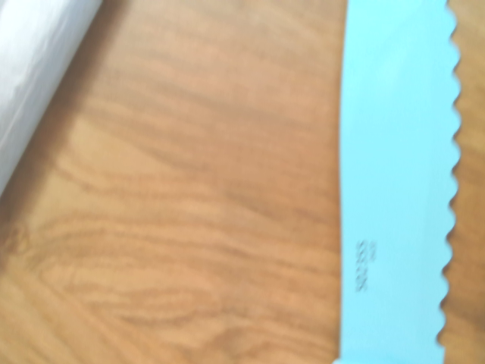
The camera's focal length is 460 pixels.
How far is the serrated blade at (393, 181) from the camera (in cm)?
14.8
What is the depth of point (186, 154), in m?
0.150
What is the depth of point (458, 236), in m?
0.151
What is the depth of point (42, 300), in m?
0.149
